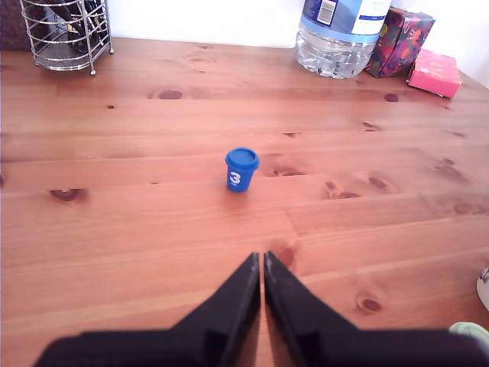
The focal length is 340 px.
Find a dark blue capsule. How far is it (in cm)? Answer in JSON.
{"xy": [241, 169], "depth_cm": 32.4}
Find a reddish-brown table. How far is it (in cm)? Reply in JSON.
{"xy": [152, 214], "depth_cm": 31.6}
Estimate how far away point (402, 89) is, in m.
0.608
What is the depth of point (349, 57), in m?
0.617
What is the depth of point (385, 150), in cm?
46.3
